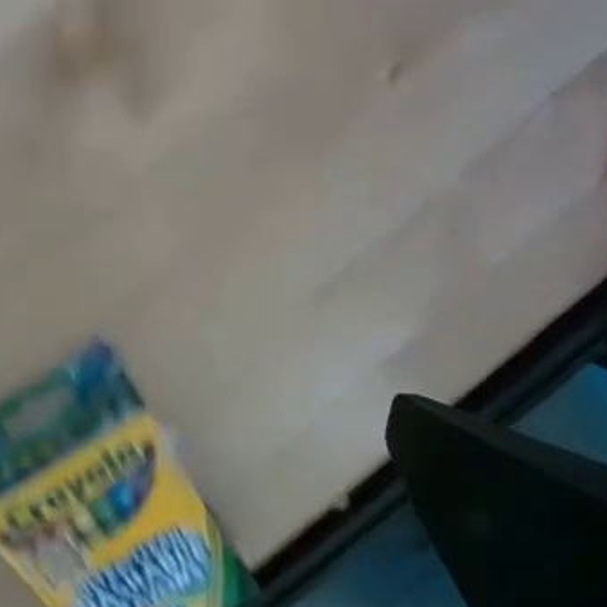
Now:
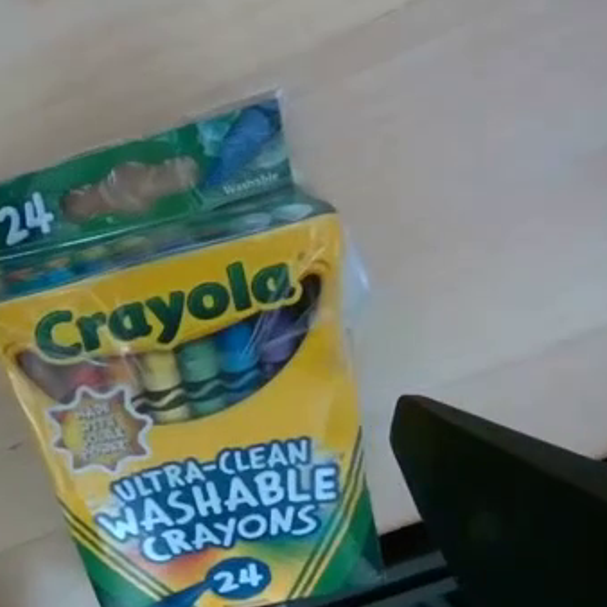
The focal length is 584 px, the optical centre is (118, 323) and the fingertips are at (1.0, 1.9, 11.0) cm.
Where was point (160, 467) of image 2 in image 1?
[99, 569]
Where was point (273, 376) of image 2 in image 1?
[145, 500]
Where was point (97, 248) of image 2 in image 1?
[27, 459]
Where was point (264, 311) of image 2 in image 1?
[128, 471]
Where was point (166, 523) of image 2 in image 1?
[115, 602]
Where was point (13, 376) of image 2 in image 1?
[0, 548]
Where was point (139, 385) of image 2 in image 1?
[73, 531]
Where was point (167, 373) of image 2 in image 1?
[87, 520]
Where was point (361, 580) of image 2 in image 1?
[245, 598]
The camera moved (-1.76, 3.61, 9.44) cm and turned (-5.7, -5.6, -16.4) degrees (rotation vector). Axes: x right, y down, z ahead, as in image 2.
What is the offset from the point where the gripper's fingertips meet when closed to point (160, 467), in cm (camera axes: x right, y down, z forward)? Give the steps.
Match in image 1: (99, 569)
Lens distortion: small
Without the rotation = (99, 569) rotated by (5.7, 5.6, 16.4) degrees = (97, 496)
Parallax in x = 97 - 160 = -63 px
Pixels from centre = 97 - 118 = -21 px
Depth = (focal length × move right - pixels from centre × move ahead) / parallax = (584 × (-1.76) - (-21) × 9.44) / (-63) = (-1027.84 - (-198.24)) / (-63) = -829.6 / (-63) = 13.2 cm
Right of the camera = (x - centre x) × depth / focal length = (160 - 118) × 13.2 / 584 = 0.9 cm
Down from the camera = (y - centre y) × depth / focal length = (467 - 323) × 13.2 / 584 = 3.3 cm
From the fingertips = (right, down, depth) - fingertips = (0.9, 3.3, 13.2) - (1.0, 1.9, 11.0) = (-0.1, 1.4, 2.2) cm
Between the fingers? no
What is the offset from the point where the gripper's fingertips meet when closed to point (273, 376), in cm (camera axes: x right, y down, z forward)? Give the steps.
Match in image 1: (145, 500)
Lens distortion: small
Without the rotation = (145, 500) rotated by (5.7, 5.6, 16.4) degrees = (158, 448)
Parallax in x = 158 - 273 = -115 px
Pixels from centre = 158 - 118 = 40 px
Depth = (focal length × move right - pixels from centre × move ahead) / parallax = (584 × (-1.76) - 40 × 9.44) / (-115) = (-1027.84 - 377.6) / (-115) = -1405.44 / (-115) = 12.2 cm
Right of the camera = (x - centre x) × depth / focal length = (273 - 118) × 12.2 / 584 = 3.2 cm
Down from the camera = (y - centre y) × depth / focal length = (376 - 323) × 12.2 / 584 = 1.1 cm
From the fingertips = (right, down, depth) - fingertips = (3.2, 1.1, 12.2) - (1.0, 1.9, 11.0) = (2.2, -0.8, 1.2) cm
Between the fingers? no
